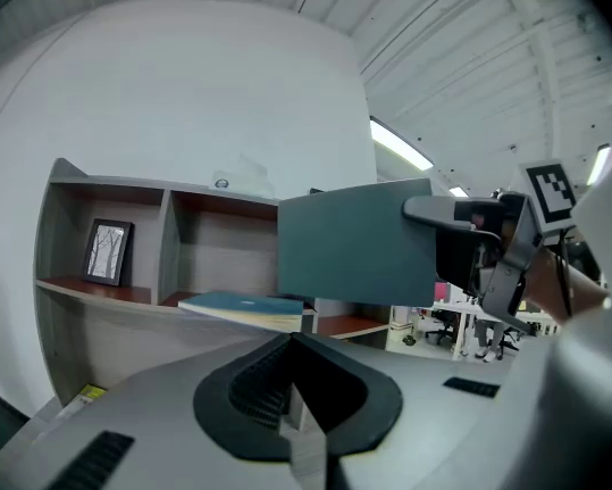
Need the farther of the spot at <371, 213> and the spot at <301, 185> from the camera.
Answer:
spot at <301, 185>
I'd like the distance from the camera to the spot at <332, 169>. (Unit: centimetres) Leave out the unit.
Answer:
56.1
Let me check the distance from the spot at <237, 96> to the spot at <243, 238>. (Unit: centimetres) Leave out the unit.
Answer:
47.8
Next: the spot at <243, 238> or the spot at <435, 173>, which is closer to the camera?
Answer:
spot at <243, 238>
Tell me which of the spot at <237, 96> and the spot at <362, 271> sits nearer to the lens.
Answer:
spot at <362, 271>
